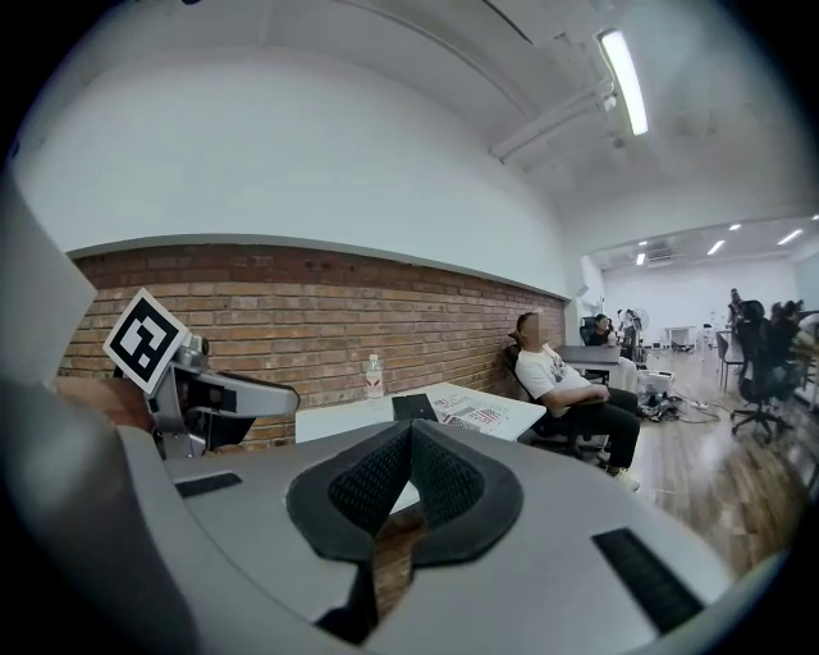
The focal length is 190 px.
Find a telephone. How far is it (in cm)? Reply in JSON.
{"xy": [413, 408], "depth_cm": 57.6}
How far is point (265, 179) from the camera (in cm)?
55.8
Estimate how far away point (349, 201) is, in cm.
74.7
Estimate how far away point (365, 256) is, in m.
0.92
